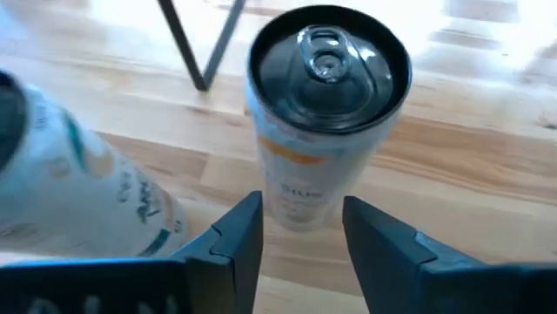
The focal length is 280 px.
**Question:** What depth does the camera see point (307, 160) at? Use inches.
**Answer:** 4.1 inches

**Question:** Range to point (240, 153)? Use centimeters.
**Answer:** 25.2 centimeters

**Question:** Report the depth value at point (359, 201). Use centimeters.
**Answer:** 9.7 centimeters

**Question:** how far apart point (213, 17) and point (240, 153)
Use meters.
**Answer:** 0.176 meters

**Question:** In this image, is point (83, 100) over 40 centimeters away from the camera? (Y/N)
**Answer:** N

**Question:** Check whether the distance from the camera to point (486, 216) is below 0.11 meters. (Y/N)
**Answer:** N

